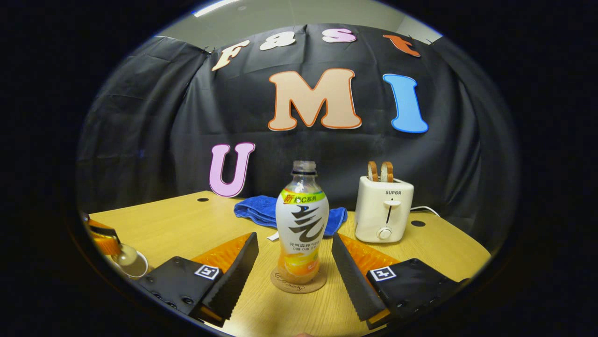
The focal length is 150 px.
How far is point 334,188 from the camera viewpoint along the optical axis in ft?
1.562

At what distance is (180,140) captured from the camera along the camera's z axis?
668 mm

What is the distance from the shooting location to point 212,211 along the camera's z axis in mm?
410

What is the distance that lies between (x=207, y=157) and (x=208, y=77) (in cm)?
60.0

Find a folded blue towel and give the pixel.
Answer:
(261, 210)

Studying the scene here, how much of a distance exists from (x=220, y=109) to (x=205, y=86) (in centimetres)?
30.2

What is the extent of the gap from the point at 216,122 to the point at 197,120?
186 mm

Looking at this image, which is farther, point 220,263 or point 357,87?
point 357,87

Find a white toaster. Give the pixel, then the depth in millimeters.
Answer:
[384,208], 228 millimeters

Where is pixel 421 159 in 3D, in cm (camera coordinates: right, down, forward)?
(40.1, -4.6, 36.9)

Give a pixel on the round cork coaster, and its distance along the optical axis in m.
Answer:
(298, 282), 0.137 m

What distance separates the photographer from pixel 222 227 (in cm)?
30.5

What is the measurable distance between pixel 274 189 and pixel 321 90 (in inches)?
17.12

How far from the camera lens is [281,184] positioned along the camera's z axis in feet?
1.765

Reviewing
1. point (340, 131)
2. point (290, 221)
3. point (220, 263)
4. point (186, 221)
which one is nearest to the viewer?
point (220, 263)

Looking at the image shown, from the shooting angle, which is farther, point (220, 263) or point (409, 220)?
point (409, 220)

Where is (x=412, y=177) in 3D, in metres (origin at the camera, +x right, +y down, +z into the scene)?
(0.371, 0.018, 0.388)

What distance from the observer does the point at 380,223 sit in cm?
23.2

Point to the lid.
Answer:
(128,262)

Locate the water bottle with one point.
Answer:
[301,224]

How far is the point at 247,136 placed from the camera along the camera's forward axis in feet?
1.821

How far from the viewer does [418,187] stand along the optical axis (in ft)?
1.267
